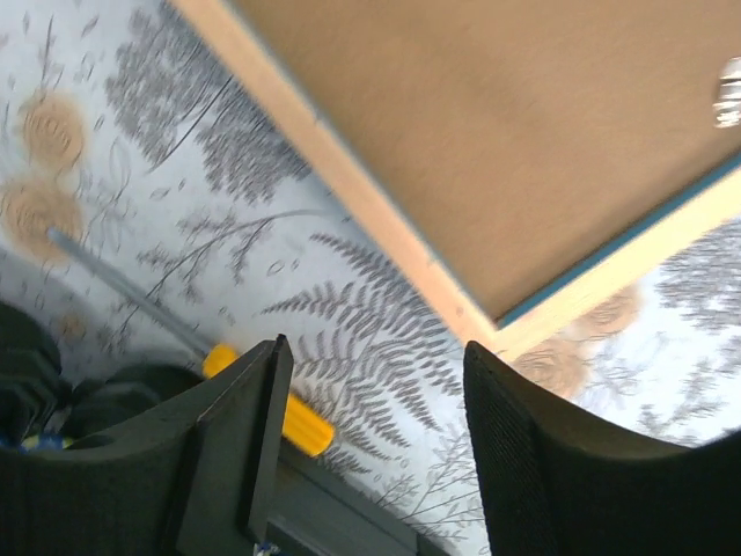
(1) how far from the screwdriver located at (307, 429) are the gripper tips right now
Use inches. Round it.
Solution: approx. 4 inches
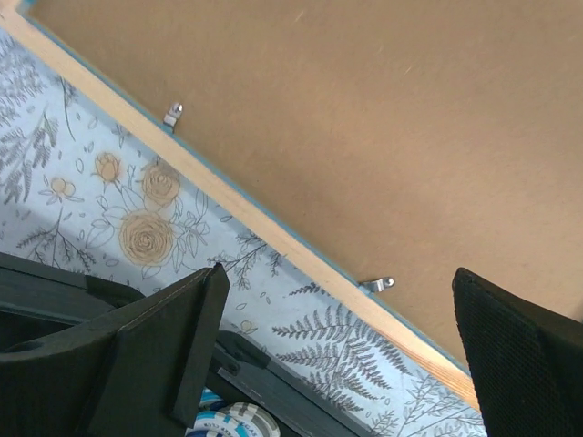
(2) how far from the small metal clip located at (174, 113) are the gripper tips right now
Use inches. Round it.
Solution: approx. 7 inches
